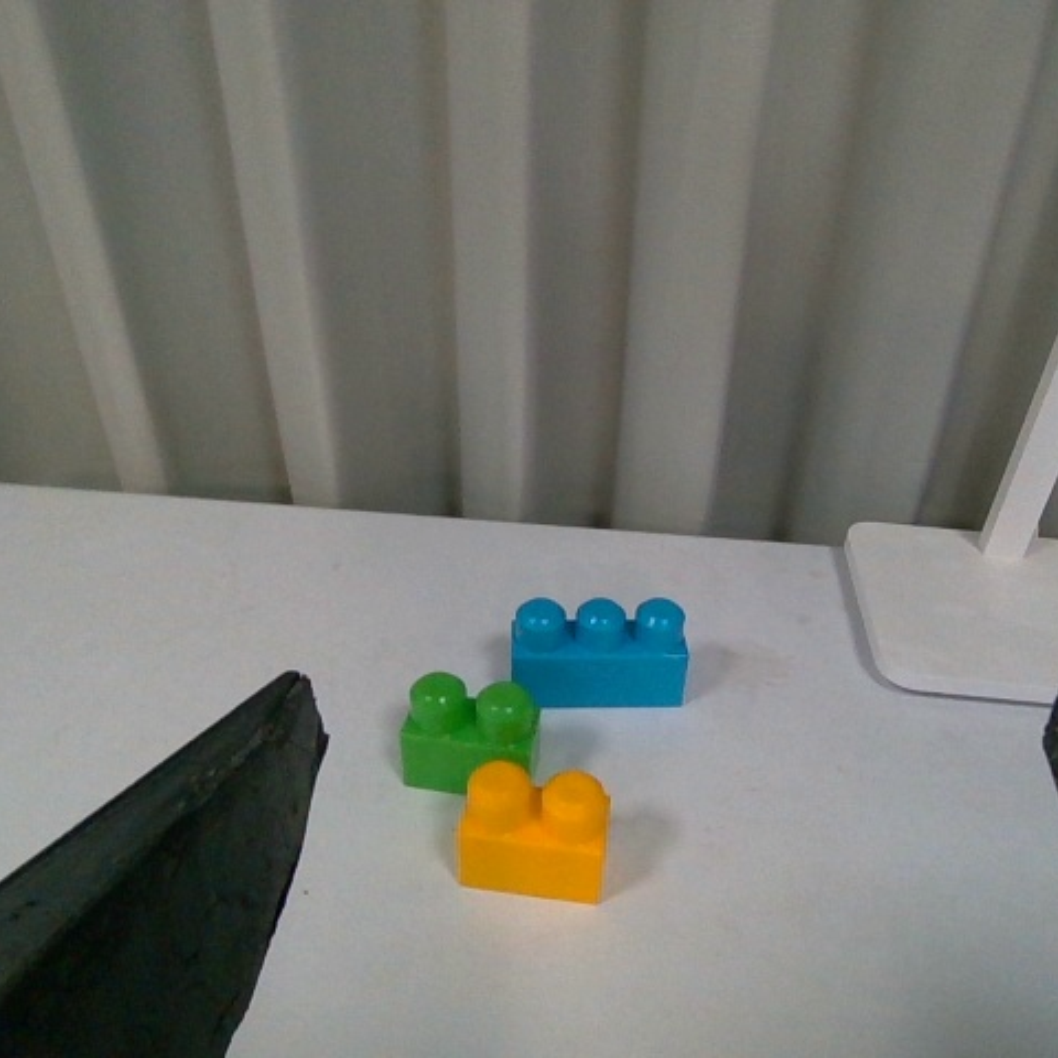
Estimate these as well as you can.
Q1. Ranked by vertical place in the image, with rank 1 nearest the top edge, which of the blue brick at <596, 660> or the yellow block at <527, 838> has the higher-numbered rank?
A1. the yellow block

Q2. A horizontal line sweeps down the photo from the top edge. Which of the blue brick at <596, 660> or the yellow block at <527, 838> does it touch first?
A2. the blue brick

